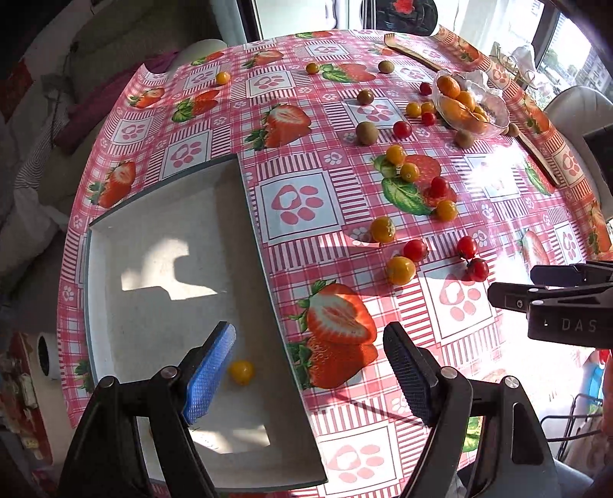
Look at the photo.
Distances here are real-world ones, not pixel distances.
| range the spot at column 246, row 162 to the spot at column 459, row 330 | 28 centimeters |
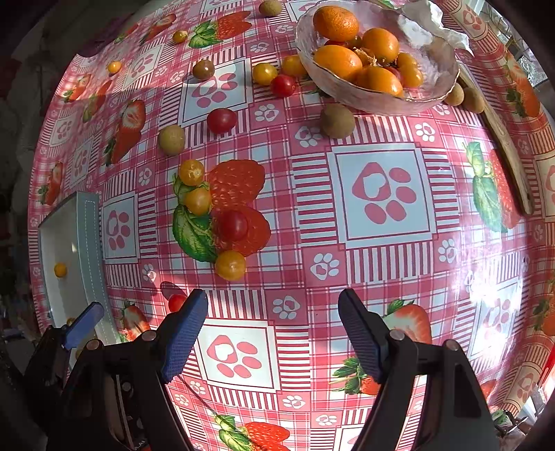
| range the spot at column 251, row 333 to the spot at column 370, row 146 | 17 centimeters |
